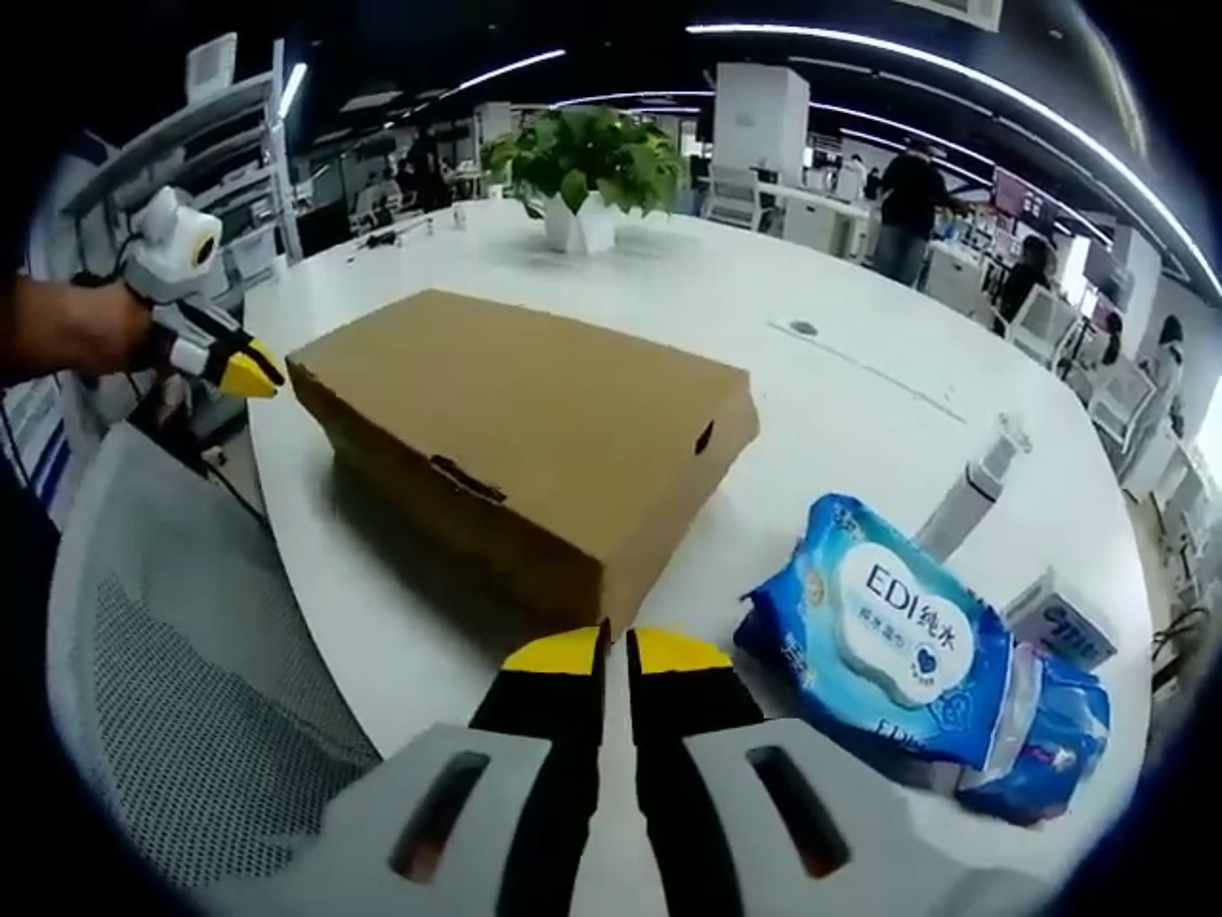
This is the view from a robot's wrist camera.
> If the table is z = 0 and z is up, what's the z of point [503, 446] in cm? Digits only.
10.1
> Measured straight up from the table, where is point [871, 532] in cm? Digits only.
3.7
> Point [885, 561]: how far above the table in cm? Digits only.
3.8
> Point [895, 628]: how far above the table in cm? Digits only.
3.7
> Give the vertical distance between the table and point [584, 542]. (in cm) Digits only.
10.2
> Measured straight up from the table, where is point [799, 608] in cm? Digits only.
4.3
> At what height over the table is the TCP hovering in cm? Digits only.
8.2
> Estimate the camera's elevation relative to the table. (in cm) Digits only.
21.0
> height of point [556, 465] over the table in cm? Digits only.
10.1
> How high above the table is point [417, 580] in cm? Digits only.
0.0
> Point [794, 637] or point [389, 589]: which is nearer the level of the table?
point [389, 589]
